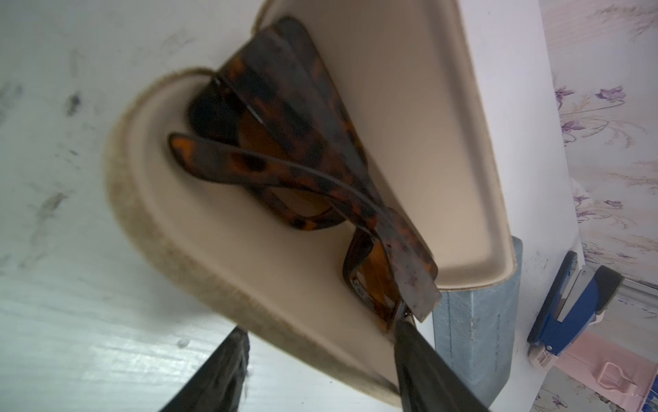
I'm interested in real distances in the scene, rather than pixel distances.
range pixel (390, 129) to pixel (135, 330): 5 inches
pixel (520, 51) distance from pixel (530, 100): 2 inches
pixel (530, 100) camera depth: 8 inches
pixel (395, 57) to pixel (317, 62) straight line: 1 inch
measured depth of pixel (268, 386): 5 inches
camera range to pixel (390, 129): 3 inches
